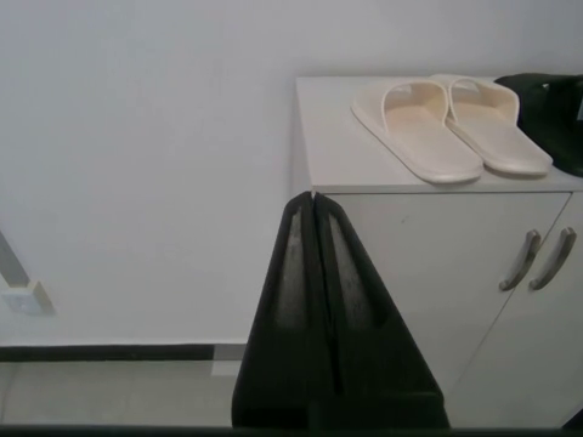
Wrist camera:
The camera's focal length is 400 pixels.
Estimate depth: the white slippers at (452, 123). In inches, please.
16.1 in

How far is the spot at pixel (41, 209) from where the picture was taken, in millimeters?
663 mm

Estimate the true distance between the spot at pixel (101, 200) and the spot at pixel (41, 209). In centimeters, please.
10.6 cm

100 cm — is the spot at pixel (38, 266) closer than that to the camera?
Yes

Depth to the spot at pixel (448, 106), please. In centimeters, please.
40.7 cm

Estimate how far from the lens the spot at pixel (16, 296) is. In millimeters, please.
768 mm

